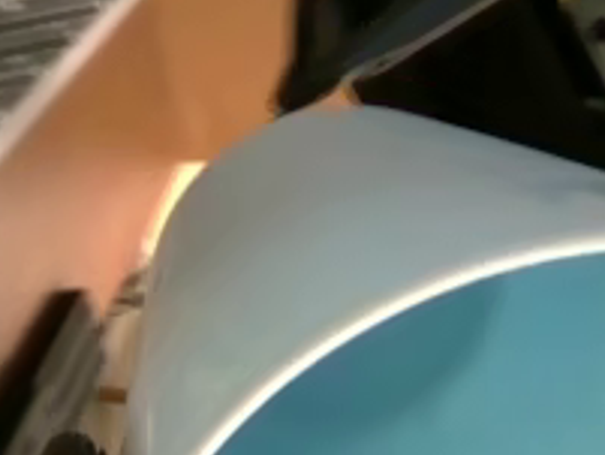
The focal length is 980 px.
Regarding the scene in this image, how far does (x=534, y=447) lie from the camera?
5.50 inches

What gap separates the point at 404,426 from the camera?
14.7cm

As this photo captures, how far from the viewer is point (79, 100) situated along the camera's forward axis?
72.9 cm

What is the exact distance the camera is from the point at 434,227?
83mm

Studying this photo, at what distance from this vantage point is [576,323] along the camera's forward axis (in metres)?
0.14

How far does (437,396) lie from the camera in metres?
0.15

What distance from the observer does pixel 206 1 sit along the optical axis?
90.5 centimetres

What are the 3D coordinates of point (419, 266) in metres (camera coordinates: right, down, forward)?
(0.008, 0.003, 0.077)

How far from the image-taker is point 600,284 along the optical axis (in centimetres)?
13.0

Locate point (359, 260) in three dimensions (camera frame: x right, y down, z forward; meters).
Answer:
(0.004, 0.003, 0.082)

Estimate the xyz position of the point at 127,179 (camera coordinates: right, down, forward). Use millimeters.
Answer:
(-147, -40, 813)

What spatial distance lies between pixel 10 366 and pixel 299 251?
1.761 feet

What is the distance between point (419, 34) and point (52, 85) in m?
0.42

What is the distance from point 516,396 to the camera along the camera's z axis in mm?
143
